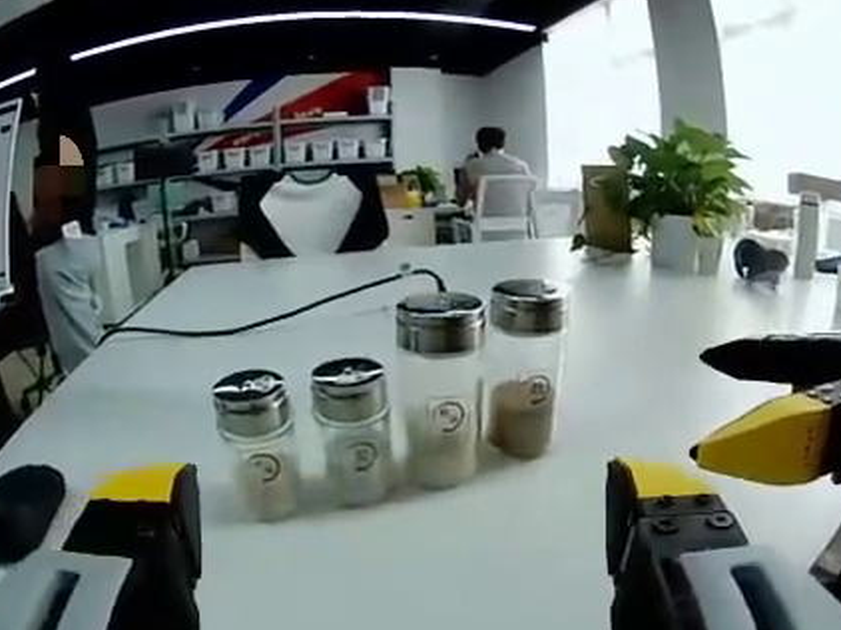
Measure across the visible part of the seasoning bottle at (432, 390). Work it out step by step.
True size ≈ 4.8 cm
Edge pixels: (401, 390), (481, 390)
Size in pixels = 481 − 401 = 80 px
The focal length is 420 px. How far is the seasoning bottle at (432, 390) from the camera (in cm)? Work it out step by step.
Depth = focal length × true size / size in pixels = 420 × 4.8 / 80 = 25.2 cm
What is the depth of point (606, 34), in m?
2.909
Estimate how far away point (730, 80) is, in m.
1.833
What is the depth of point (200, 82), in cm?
451.1
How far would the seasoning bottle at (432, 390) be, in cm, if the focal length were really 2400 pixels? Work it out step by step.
Depth = focal length × true size / size in pixels = 2400 × 4.8 / 80 = 144.0 cm
